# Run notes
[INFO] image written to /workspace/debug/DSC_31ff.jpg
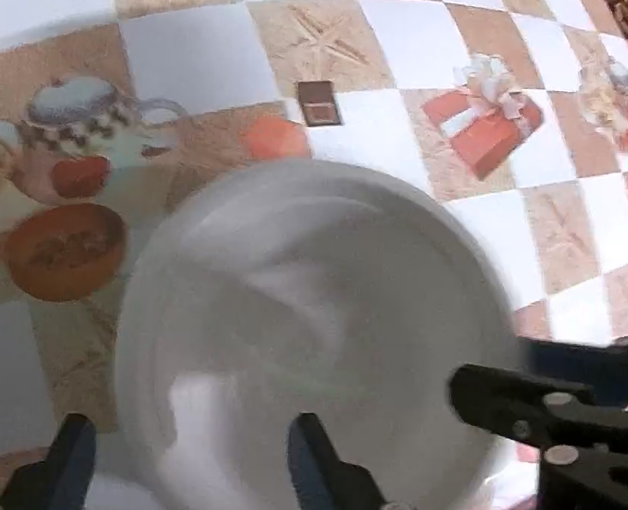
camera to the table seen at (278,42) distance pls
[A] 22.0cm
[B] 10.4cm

A

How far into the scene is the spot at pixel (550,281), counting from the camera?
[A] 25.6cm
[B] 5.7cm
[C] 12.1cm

A

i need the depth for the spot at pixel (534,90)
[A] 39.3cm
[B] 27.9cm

B

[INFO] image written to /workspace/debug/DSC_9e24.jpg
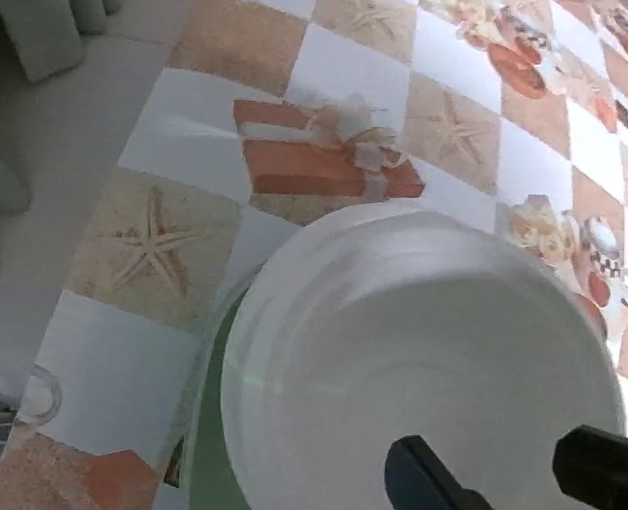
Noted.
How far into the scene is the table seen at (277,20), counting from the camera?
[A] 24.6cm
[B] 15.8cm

A

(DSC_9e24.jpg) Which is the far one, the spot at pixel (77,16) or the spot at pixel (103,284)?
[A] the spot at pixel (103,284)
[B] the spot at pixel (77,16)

B

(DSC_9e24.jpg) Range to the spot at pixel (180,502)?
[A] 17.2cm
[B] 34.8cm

A

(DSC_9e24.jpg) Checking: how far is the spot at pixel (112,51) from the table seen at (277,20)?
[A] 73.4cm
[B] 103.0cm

A

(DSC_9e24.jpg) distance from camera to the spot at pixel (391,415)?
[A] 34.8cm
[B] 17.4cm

B

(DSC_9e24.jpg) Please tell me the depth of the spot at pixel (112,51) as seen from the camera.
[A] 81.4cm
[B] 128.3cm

A

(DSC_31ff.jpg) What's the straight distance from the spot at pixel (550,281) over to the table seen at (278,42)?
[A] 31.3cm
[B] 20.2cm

B

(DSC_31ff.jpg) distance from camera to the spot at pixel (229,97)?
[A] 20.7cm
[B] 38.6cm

A

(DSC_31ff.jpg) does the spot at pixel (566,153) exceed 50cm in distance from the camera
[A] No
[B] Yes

A

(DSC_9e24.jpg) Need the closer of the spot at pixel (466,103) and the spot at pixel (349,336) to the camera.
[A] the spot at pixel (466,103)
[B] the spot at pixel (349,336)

B

